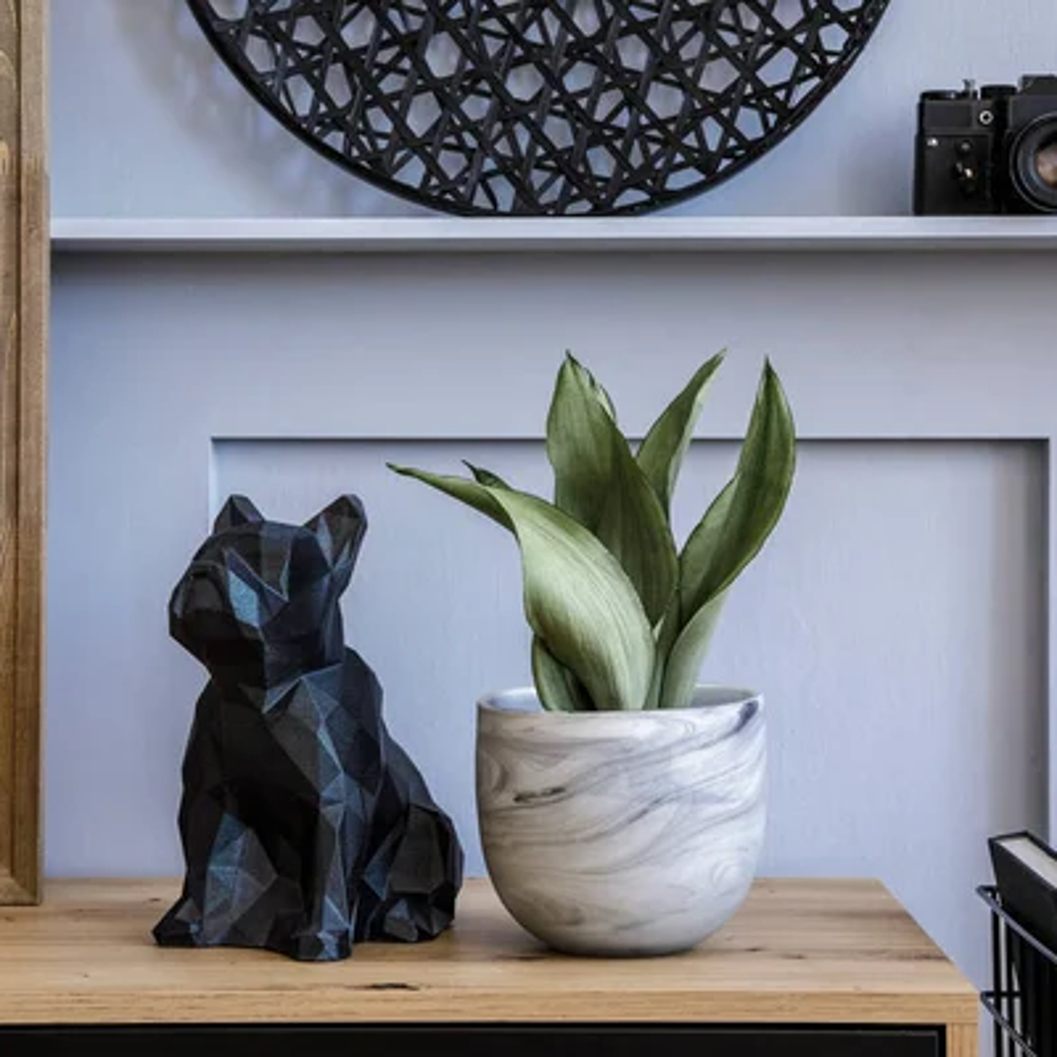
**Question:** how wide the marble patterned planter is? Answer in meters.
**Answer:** That'd be about 0.16 m.

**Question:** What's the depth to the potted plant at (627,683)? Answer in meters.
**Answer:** About 1.60 m from the camera.

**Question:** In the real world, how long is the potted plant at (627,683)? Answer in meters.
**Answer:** It's about 0.34 m long.

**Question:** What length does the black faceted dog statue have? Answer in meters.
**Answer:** About 0.27 m.

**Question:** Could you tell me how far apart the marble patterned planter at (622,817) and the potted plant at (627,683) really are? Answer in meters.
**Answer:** Looks like 0.08 m.

